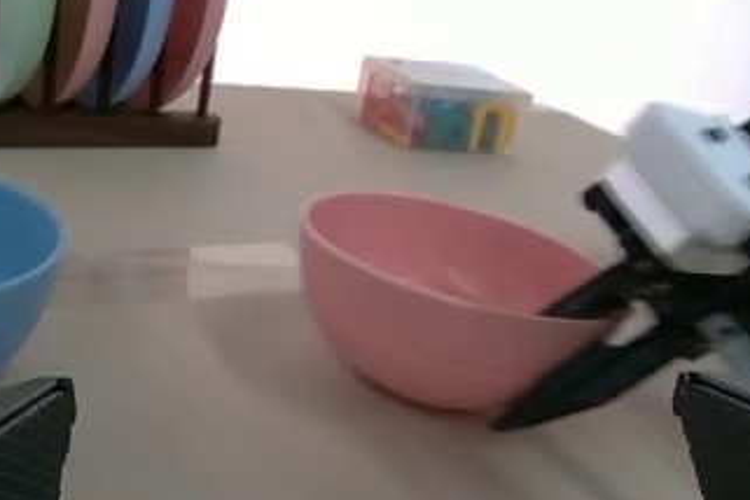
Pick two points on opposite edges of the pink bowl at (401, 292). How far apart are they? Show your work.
Actual span ~ 10.7 cm
Edges: (302, 261), (578, 348)
Apparent span = sqrt((578 - 302)**2 + (348 - 261)**2) = 289 px
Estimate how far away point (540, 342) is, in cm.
31.6
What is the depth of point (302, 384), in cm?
36.4
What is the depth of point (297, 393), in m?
0.36
